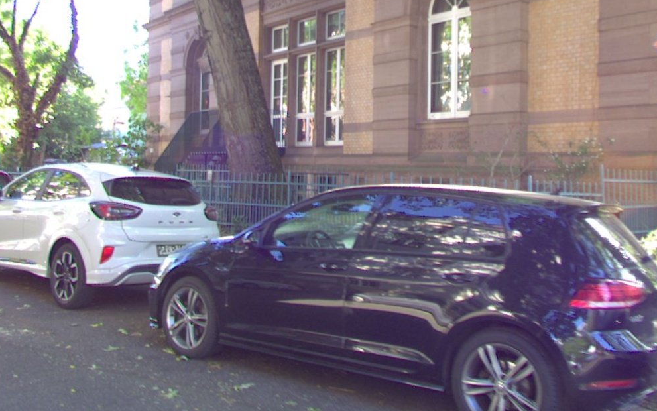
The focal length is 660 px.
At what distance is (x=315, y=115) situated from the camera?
57.9 feet

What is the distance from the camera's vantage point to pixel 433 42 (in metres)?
14.3

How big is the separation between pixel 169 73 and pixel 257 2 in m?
6.13

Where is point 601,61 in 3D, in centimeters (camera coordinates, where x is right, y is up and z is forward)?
(460, 236, 1089)

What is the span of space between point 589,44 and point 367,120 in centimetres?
577

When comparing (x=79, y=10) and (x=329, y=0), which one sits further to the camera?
(x=79, y=10)

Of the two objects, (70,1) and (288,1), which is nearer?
(288,1)

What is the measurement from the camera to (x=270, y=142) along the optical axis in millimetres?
11883

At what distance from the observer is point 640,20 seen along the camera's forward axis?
1038 cm

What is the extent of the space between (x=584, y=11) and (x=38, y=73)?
20.6 meters

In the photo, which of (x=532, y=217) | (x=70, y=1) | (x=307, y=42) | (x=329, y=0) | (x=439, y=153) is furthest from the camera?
(x=70, y=1)

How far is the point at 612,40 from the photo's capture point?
10.8 meters

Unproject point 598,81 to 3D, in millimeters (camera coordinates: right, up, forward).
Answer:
(4586, 2049, 11023)

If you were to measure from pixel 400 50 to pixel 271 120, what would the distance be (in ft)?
12.8

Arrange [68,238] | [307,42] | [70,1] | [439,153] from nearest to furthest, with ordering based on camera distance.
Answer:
[68,238], [439,153], [307,42], [70,1]

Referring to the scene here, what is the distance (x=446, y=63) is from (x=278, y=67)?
6.68 meters

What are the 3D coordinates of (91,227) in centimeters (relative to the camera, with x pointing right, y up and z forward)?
(-242, -21, 686)

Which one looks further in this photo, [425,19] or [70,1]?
[70,1]

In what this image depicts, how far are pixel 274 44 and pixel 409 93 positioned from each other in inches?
258

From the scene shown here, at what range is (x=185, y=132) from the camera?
1961cm

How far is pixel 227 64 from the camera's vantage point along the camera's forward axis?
11.8m

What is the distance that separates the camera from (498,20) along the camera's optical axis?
12.2 metres

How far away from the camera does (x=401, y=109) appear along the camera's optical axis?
14318 millimetres
